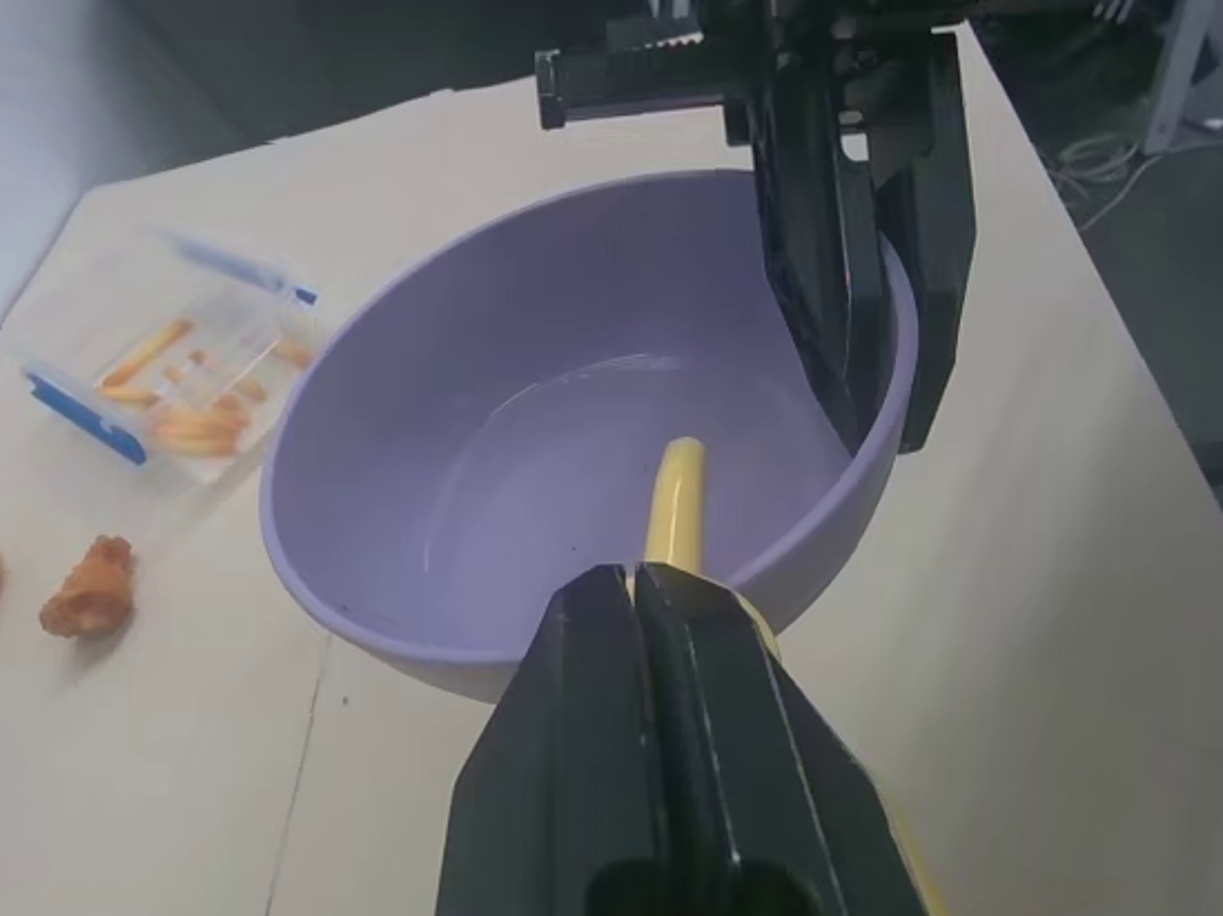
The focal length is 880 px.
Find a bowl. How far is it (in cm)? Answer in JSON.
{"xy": [466, 455], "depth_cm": 22.3}
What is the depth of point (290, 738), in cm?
36.3
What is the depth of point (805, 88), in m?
0.162
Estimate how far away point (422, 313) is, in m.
0.214
